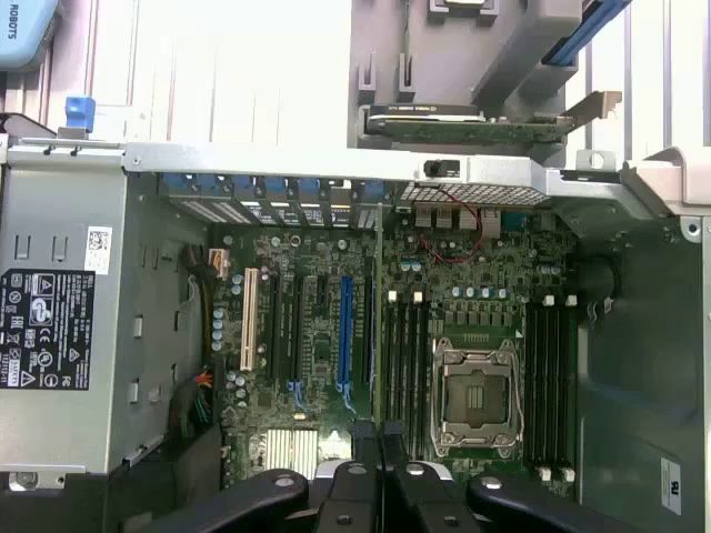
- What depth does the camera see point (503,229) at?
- 39.1 cm.
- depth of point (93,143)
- I'd estimate 24.0 cm.
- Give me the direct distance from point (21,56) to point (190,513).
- Roughly 48.3 cm.
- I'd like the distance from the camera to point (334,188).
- Its depth is about 26.7 cm.
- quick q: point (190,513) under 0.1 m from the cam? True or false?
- true
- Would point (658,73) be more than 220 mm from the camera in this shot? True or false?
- true
